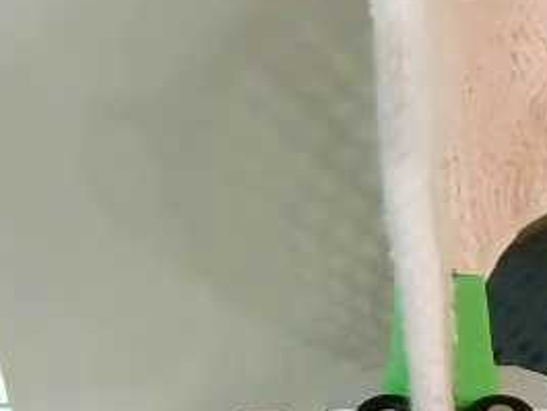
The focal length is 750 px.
The depth at pixel x=217, y=368 is 54.1 cm.
The distance from the camera to pixel x=60, y=244 is 50.9 cm.
The range from the camera to pixel x=254, y=374 is 54.4 cm.
The range from the camera to pixel x=265, y=205 is 50.1 cm.
